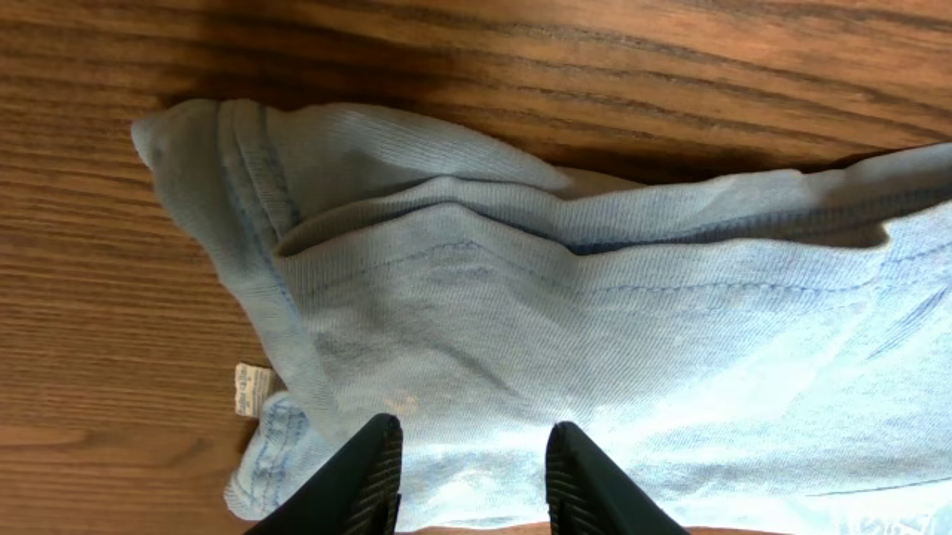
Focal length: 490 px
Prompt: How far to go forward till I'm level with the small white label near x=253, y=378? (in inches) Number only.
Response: 2.1

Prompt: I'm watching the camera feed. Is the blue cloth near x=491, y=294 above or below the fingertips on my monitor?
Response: above

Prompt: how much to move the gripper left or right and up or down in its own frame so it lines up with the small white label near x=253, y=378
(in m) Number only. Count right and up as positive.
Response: [-0.071, -0.028]

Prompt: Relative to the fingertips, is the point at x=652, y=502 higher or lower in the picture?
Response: lower

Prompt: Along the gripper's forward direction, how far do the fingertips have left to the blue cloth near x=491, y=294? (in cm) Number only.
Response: 3.3

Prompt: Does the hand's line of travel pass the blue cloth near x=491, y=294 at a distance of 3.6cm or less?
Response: yes

